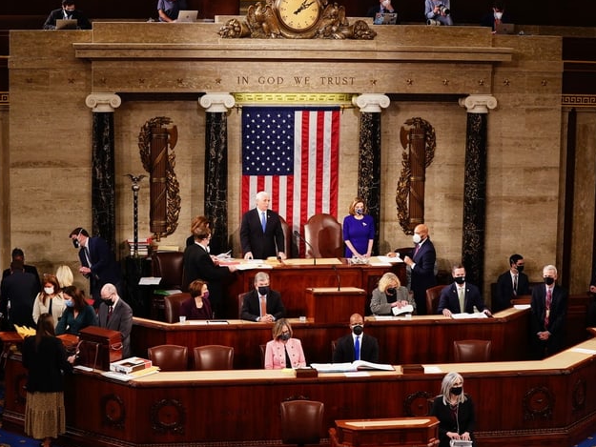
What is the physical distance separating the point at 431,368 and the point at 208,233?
3553mm

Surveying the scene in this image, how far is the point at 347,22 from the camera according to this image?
50.4ft

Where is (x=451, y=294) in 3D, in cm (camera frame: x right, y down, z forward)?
(195, 90, 1318)

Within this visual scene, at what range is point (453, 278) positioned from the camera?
572 inches

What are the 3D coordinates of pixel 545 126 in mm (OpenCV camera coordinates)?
(3857, -1513, 16098)

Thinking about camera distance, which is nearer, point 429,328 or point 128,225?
point 429,328

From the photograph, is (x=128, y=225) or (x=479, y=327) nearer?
(x=479, y=327)

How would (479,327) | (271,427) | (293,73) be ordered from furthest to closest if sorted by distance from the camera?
(293,73)
(479,327)
(271,427)

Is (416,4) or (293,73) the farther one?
(416,4)

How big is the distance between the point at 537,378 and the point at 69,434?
5.08 meters

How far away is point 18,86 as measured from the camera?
49.9ft

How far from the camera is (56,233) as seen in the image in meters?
15.4

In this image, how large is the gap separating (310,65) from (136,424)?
6.76 meters

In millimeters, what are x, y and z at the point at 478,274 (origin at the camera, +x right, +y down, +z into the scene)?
(2790, 797, 16020)

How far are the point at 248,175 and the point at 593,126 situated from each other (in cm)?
562

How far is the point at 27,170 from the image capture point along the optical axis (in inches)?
603

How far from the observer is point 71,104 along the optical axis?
50.2 feet

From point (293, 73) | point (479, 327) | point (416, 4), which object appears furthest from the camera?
point (416, 4)

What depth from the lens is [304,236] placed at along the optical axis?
15.6m

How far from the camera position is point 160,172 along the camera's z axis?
1585 centimetres

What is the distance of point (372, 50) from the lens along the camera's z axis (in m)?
15.3

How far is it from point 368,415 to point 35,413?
3476mm

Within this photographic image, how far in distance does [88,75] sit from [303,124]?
3.31 m
